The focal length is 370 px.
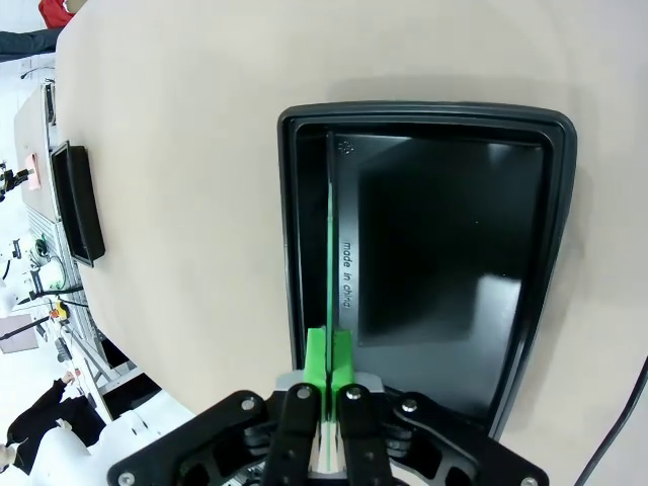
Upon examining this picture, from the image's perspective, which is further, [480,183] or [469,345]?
[469,345]

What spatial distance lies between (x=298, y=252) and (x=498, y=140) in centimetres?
11.9

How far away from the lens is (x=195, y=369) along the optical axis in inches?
15.48

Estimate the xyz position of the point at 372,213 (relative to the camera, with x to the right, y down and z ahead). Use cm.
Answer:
(2.6, -2.1, 19.7)

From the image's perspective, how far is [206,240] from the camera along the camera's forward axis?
300 mm

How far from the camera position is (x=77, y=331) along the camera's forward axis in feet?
5.01

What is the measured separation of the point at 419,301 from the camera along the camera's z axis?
0.20m

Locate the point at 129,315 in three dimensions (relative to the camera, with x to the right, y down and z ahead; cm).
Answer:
(-29.4, 9.6, 48.5)

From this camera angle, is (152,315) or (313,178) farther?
(152,315)

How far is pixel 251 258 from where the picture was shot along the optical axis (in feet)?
0.89

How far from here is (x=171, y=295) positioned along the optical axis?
0.37 m

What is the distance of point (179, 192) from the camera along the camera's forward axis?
0.30m

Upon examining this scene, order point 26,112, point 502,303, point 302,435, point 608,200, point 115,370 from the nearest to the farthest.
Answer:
1. point 302,435
2. point 608,200
3. point 502,303
4. point 26,112
5. point 115,370

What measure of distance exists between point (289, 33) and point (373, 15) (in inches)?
2.27

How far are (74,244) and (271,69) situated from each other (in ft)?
1.69

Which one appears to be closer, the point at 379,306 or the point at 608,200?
the point at 608,200

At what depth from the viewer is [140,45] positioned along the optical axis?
0.29 metres

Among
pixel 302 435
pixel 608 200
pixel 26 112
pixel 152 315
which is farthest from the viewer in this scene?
pixel 26 112

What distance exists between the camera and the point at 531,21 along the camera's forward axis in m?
0.12

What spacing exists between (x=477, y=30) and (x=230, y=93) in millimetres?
170

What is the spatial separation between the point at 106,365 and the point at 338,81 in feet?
9.29

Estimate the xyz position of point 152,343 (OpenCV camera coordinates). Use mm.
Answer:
(-240, 129, 457)

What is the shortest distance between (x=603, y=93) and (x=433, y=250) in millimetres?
117
